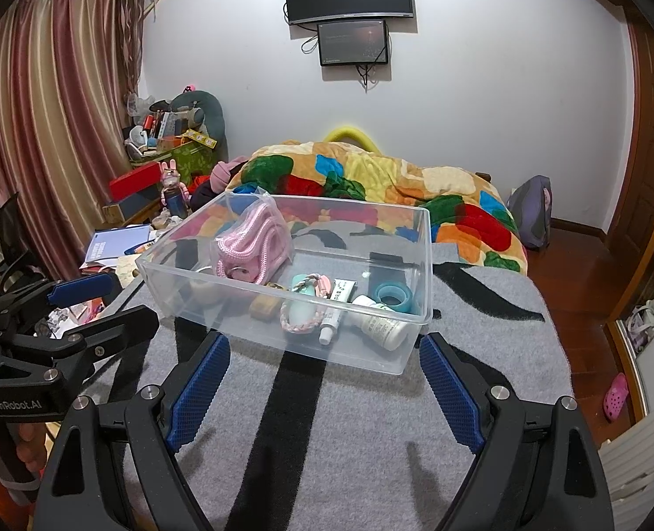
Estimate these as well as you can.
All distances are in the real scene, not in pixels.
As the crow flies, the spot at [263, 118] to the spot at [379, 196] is 126.2cm.
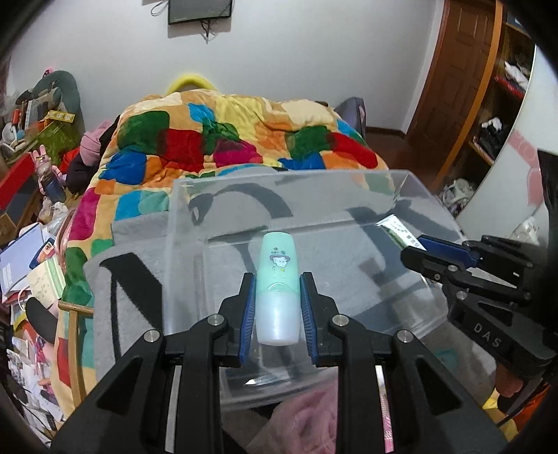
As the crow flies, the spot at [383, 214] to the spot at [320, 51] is 162.1cm.
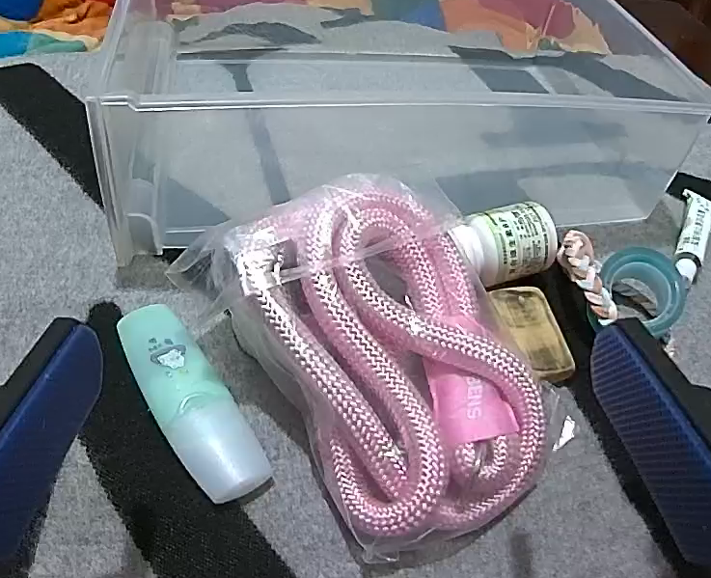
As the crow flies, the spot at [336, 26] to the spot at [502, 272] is 18.4cm.
